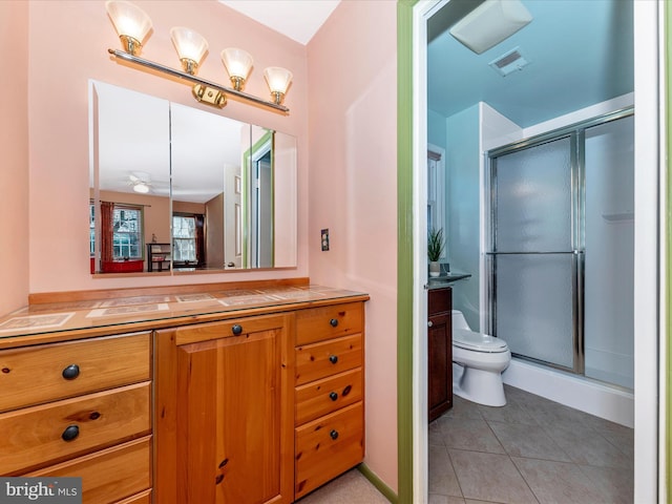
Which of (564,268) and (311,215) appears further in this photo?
(564,268)

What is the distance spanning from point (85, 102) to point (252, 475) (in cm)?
169

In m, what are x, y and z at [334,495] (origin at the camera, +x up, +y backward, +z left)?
(-1.10, -1.24, 0.01)

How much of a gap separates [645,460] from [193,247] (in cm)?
179

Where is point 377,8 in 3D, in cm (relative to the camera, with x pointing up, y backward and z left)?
(117, -133, -20)

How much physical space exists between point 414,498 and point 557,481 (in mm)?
768

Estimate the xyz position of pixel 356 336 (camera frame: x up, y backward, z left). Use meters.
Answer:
(-0.42, -1.36, -0.10)

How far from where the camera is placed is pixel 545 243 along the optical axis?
2.52 meters

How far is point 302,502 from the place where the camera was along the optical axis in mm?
1200

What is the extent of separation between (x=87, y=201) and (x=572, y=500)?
252 cm

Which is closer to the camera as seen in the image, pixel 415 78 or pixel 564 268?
pixel 415 78

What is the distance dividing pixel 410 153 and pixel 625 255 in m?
1.63

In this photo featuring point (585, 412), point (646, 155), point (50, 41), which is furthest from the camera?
point (585, 412)

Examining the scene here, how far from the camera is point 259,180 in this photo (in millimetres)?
1673

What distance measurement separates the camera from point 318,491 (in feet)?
4.12

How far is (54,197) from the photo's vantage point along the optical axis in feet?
3.75

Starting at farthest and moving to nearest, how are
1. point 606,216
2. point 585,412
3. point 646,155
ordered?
point 606,216 → point 585,412 → point 646,155

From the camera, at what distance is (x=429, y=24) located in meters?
1.62

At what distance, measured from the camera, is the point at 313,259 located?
1.82m

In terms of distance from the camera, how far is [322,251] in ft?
5.63

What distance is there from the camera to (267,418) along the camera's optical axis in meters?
1.06

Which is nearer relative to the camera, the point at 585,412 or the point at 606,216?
the point at 585,412

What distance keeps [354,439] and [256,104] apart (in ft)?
6.27
